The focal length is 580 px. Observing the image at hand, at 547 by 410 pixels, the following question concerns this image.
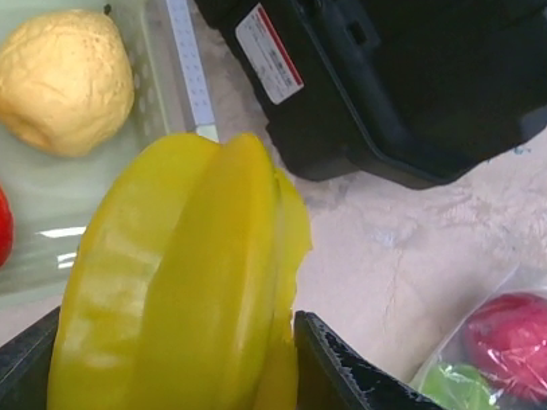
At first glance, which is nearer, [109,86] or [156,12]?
[109,86]

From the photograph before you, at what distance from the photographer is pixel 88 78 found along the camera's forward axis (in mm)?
278

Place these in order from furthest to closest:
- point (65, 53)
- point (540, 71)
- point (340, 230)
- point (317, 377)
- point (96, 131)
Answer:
point (340, 230), point (96, 131), point (65, 53), point (540, 71), point (317, 377)

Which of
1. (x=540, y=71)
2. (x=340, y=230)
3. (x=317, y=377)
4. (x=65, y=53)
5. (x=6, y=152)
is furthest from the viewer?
(x=340, y=230)

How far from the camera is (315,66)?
1.025 ft

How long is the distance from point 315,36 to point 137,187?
0.644 feet

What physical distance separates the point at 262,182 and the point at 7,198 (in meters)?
0.207

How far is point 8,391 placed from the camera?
86 mm

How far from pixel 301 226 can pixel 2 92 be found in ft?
0.656

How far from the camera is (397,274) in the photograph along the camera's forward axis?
17.13 inches

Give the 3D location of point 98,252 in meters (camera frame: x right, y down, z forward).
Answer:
(-0.036, 0.010, 0.116)

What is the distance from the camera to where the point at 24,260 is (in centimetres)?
30.9

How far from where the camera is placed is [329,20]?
0.944 ft

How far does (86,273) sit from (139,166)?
2.8 centimetres

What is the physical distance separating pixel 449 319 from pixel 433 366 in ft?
0.183

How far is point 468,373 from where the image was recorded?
397 millimetres

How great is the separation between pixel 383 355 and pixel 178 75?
247 millimetres

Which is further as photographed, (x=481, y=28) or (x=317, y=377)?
(x=481, y=28)

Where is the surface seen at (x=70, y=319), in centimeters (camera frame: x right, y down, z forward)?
(-4.0, 2.2, 11.0)

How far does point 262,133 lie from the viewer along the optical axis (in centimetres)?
40.0

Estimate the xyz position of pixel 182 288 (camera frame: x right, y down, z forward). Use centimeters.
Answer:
(-1.8, 1.6, 11.0)

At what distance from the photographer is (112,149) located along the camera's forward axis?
1.131ft

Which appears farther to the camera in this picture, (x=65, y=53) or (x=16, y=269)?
(x=16, y=269)
